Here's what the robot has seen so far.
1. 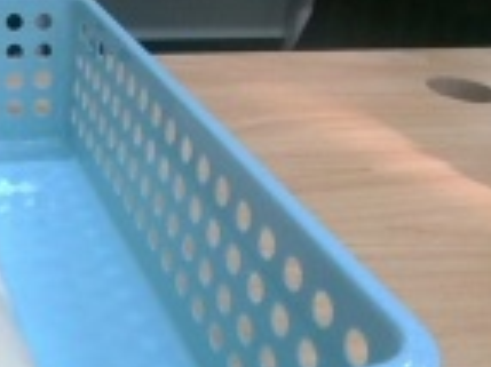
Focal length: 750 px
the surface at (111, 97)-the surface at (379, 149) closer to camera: surface at (111, 97)
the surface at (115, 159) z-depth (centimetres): 33.1
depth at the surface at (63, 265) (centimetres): 30.4
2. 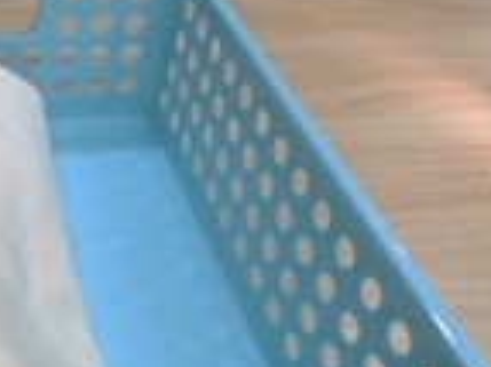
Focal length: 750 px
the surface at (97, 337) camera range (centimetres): 26.2
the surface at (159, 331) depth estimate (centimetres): 27.1
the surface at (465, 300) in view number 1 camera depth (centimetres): 33.6
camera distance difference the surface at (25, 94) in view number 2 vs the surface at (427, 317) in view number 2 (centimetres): 9.5
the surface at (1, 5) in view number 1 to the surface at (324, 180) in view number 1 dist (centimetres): 19.2
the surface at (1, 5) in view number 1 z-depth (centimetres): 35.9
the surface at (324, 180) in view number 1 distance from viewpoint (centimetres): 41.4
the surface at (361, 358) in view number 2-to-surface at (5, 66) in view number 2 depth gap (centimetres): 8.7
